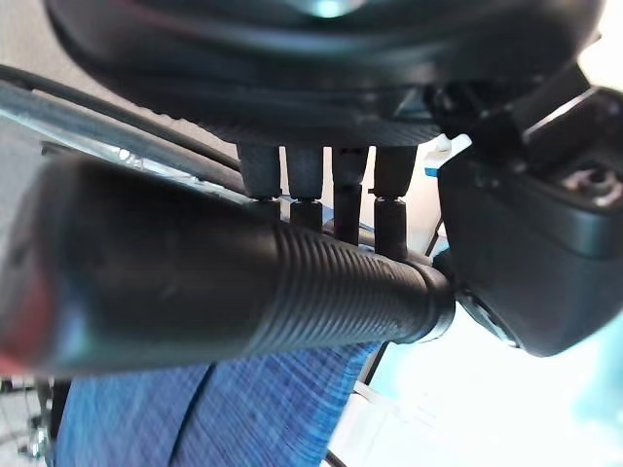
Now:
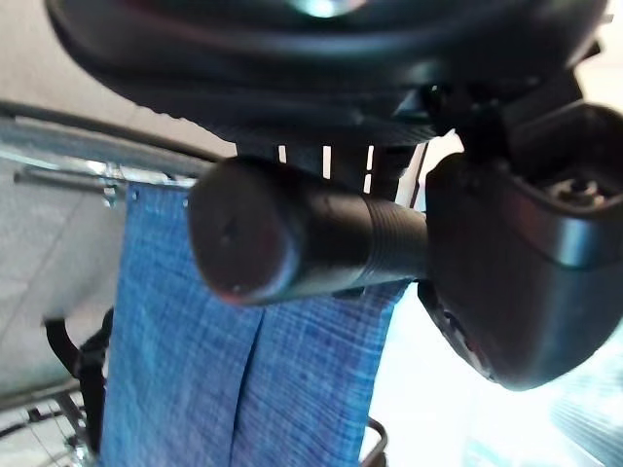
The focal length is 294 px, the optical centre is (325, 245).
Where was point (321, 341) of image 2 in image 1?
[279, 380]
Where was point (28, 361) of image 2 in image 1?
hidden
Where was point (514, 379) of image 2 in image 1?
on the gripper
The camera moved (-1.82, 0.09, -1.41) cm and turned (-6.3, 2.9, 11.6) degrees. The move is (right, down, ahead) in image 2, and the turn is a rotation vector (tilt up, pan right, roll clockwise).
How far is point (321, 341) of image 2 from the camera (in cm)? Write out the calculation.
Match in image 1: (279, 380)
Lens distortion: small
Without the rotation = (279, 380) rotated by (6.3, -2.9, -11.6) degrees = (290, 351)
Parallax in x = 290 - 321 = -31 px
Pixels from centre = 290 - 325 = -35 px
Depth = (focal length × move right - pixels from centre × move ahead) / parallax = (294 × (-1.82) - (-35) × (-1.41)) / (-31) = (-535.08 - 49.35) / (-31) = -584.43 / (-31) = 18.9 cm
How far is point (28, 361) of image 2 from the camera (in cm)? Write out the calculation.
Match in image 1: hidden, so can't triangulate
Estimated depth ≈ 60.3 cm
